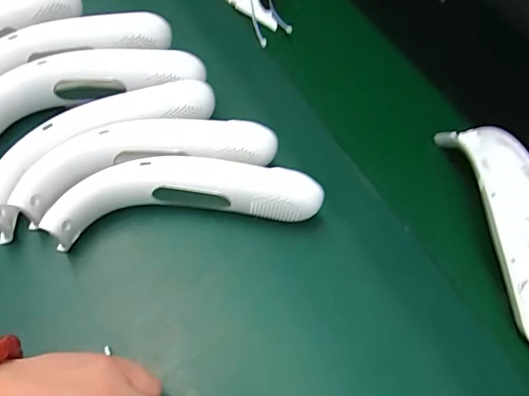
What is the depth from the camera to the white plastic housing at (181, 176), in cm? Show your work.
Edge pixels: (38, 225), (322, 190)
Actual size across the view: about 21.9 cm
Apparent size = sqrt((322 - 38)^2 + (225 - 190)^2) = 286 px
Focal length: about 460 px
Depth = focal length * actual size / apparent size = 460 * 21.9 / 286 = 35.2 cm
